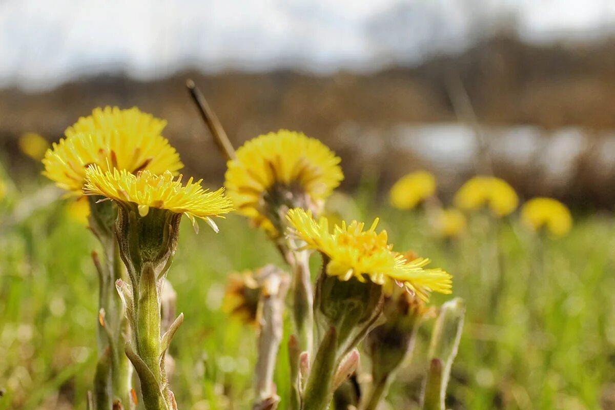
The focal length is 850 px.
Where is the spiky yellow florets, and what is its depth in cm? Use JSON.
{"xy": [366, 255], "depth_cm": 14.3}
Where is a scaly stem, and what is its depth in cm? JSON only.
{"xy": [302, 300], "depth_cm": 16.6}
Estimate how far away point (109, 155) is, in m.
0.153
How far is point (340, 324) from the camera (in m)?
0.147
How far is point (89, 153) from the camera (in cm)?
15.1
